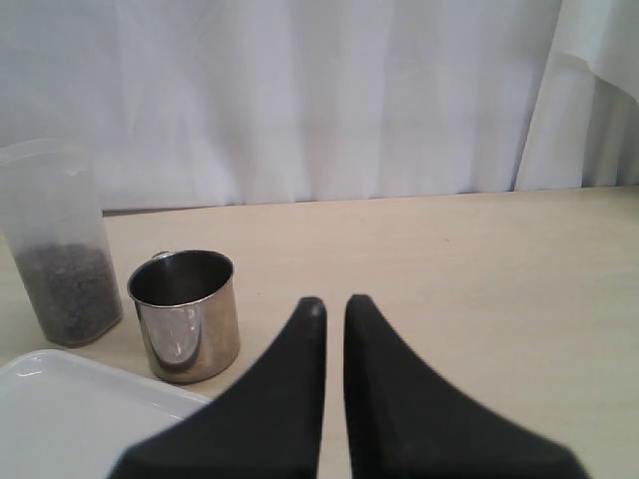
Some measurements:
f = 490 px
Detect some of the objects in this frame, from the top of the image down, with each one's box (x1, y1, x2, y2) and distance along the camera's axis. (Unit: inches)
- white curtain: [0, 0, 639, 210], 25.7 in
- clear plastic container: [0, 140, 122, 346], 15.5 in
- stainless steel cup: [128, 250, 240, 383], 17.7 in
- white plastic tray: [0, 350, 210, 479], 14.8 in

